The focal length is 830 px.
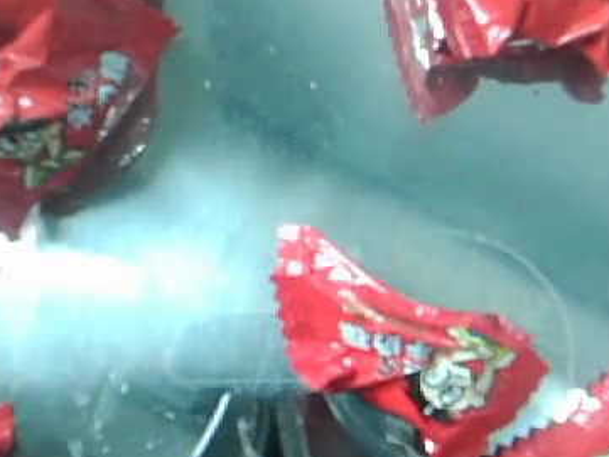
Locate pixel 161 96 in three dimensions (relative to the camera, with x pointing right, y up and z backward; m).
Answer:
(-0.024, 0.022, -0.139)

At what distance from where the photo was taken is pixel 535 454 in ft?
0.400

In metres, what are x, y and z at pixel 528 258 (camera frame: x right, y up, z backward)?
(0.036, -0.005, -0.135)

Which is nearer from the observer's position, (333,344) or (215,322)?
(333,344)

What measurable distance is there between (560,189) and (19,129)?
3.33 inches

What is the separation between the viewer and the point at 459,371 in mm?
113

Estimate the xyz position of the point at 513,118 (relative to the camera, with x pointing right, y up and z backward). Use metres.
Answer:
(0.034, 0.018, -0.138)

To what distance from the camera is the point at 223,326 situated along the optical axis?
0.134m

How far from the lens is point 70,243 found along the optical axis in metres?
0.136

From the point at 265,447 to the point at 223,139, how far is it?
2.29 inches

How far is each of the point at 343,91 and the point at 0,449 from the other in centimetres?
7.8

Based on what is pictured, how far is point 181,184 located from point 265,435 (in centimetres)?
5.1

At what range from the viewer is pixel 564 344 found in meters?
0.133

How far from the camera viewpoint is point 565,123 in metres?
0.138

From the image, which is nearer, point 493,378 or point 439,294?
point 493,378

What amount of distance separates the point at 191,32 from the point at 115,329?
0.051m

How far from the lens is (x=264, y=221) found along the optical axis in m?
0.136

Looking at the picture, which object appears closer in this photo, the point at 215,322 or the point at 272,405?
the point at 272,405

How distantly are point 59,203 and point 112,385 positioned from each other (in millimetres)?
31

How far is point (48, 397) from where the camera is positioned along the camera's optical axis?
132mm

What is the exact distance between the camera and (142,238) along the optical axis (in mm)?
136
